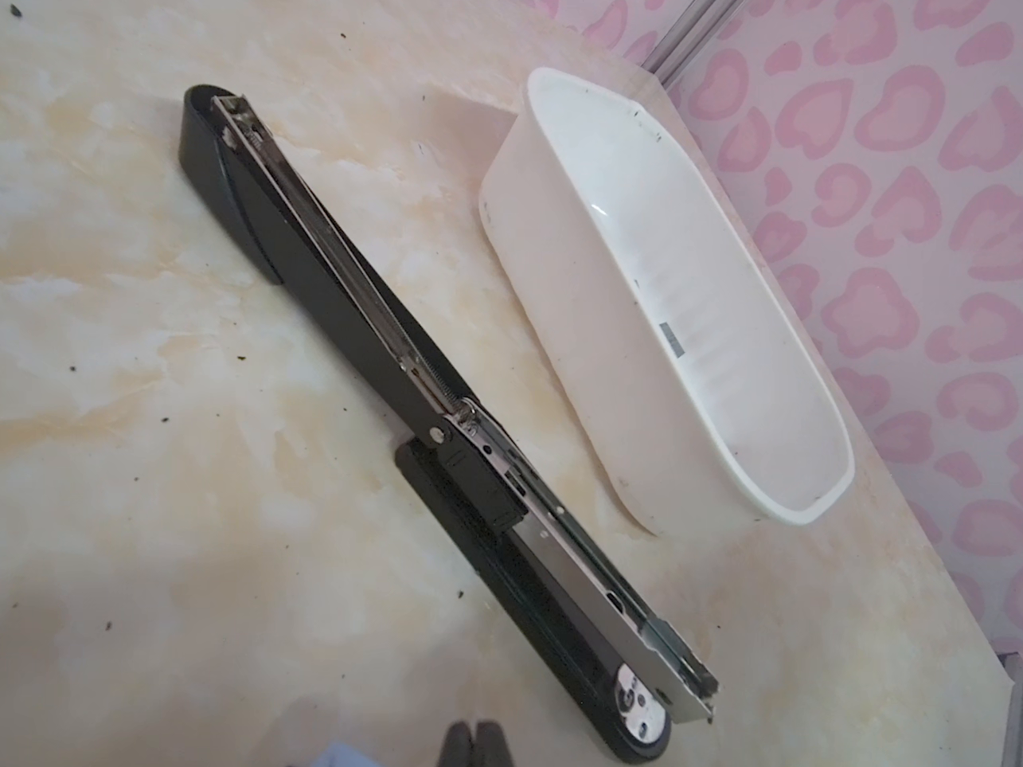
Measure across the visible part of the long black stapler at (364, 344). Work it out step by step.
True size ≈ 28.2 cm
Edge pixels: (183, 121), (670, 723)
Size in the image = sqrt((670 - 183)^2 + (723 - 121)^2) = 774 px
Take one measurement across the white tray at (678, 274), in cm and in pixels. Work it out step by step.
True size ≈ 21.9 cm
Edge pixels: (533, 72), (760, 513)
Size in the image = sqrt((760 - 533)^2 + (513 - 72)^2) = 496 px
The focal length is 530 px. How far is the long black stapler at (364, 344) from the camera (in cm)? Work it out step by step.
Depth = focal length * true size / size in the image = 530 * 28.2 / 774 = 19.3 cm
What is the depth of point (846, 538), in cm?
41.3
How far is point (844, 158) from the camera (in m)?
0.58
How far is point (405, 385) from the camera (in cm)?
19.2
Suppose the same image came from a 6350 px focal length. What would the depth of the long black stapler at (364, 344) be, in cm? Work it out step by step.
Depth = focal length * true size / size in the image = 6350 * 28.2 / 774 = 231.4 cm
